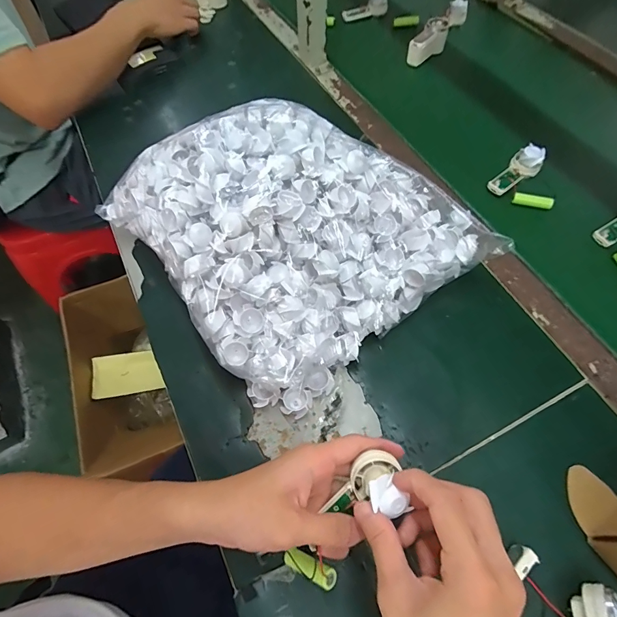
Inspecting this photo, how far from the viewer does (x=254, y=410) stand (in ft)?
1.274

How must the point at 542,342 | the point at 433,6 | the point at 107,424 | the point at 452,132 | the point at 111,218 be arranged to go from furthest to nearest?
the point at 452,132 → the point at 107,424 → the point at 433,6 → the point at 111,218 → the point at 542,342

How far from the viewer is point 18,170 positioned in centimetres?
71.4

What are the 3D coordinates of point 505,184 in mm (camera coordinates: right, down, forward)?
(269, -169, 510)

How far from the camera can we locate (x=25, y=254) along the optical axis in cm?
89.0

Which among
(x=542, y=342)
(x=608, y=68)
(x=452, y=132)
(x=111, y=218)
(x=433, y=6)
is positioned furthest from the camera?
(x=452, y=132)

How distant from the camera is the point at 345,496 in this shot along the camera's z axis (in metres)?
0.286

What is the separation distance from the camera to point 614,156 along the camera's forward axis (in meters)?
0.922

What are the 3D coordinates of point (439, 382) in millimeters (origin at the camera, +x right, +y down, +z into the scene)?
(134, 76, 384)

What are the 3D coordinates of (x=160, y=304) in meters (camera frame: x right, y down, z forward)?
(-0.177, -0.004, 0.445)

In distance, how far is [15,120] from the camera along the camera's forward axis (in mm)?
661

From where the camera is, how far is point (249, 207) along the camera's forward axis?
34.7 cm

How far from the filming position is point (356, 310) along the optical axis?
1.282 feet

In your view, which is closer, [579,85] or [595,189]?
[579,85]

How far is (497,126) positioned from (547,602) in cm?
100.1

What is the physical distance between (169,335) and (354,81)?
0.697 m

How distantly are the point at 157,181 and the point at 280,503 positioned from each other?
33.2 centimetres

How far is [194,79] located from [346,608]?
766 millimetres

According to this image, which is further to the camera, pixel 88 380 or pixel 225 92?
pixel 88 380

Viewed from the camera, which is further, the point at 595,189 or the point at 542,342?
the point at 595,189

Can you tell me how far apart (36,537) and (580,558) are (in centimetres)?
45.1

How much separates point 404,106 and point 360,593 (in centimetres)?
93.8

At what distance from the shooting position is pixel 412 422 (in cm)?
37.4
